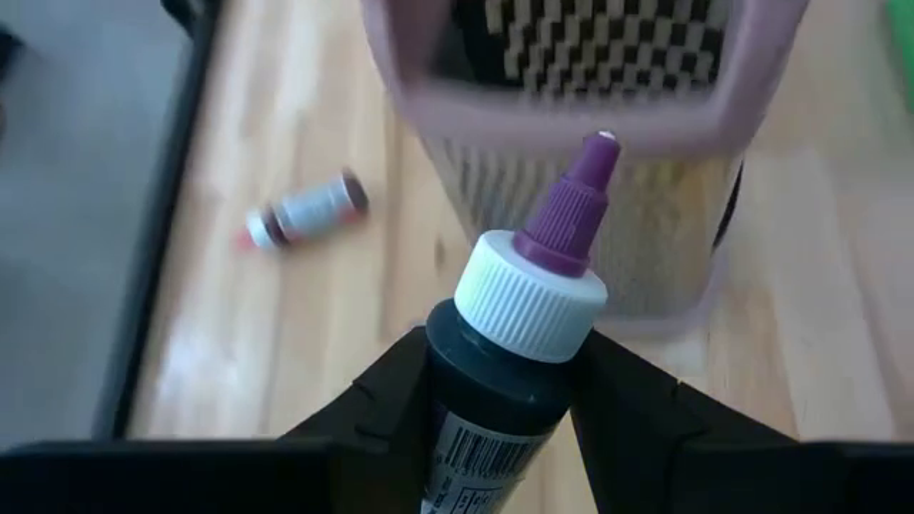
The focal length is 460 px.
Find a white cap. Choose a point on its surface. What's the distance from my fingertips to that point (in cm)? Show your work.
Where the fingertips would meet: at (504, 342), depth ≈ 11.0 cm
White cap: at (531, 307), depth ≈ 7.7 cm
Forward = object depth − fingertip depth = 7.7 − 11.0 = -3.3 cm
Right of the fingertips ≈ 0.2 cm
Down from the fingertips ≈ -1.1 cm
Distance = √(forward² + right² + down²) = √((-3.3)² + 0.2² + (-1.1)²) = 3.5 cm
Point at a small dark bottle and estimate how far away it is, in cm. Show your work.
Position in the image: (506, 333)
Edge pixels: (447, 300), (580, 345)
Apparent size = √((580 − 447)² + (345 − 300)²) = 140 px
Physical size ≈ 2.6 cm
Distance = focal length × physical size / apparent size = 460 × 2.6 / 140 = 8.5 cm
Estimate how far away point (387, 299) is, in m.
0.354
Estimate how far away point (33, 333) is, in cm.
173.8
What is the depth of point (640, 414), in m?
0.068
